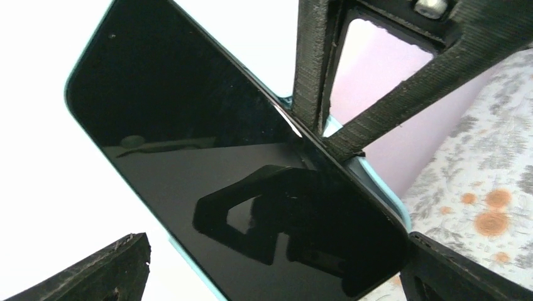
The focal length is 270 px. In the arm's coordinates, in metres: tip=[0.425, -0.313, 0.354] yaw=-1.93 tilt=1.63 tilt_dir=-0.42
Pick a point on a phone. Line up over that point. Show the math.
Phone: pixel (285, 234)
Spot straight below the gripper: (299, 268)
Error right in the picture ≈ 0.004 m
Error up in the picture ≈ 0.006 m
Picture right, in the arm's axes = (cos(yaw), sin(yaw)) = (cos(-1.93), sin(-1.93)) = (-0.352, -0.936)
Picture up, in the arm's axes = (-sin(yaw), cos(yaw)) = (0.936, -0.352)
Move = error right × picture right + error up × picture up = 0.004 × (-0.352, -0.936) + 0.006 × (0.936, -0.352) = (0.004, -0.006) m
Target = tip + move = (0.425, -0.313) + (0.004, -0.006) = (0.429, -0.319) m
Distance to move = √(0.004² + (-0.006)²) = 0.007 m
Already lined up (within 0.02 m)? 0.007 < 0.02, so yes
